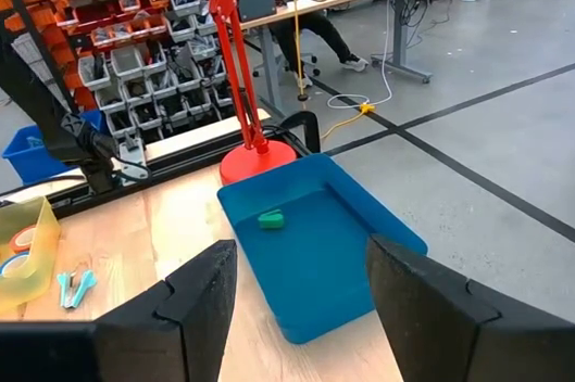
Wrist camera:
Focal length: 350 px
### From the wrist camera, does the tray @ (304, 256) show up left or right of the gripper?
Right

### State the up/down offset of the tray @ (304, 256) from the gripper's pointing line in the gripper frame.
207 mm down

### How far ahead of the fingertips, in the direction they point, is the tray @ (304, 256)?
331 mm

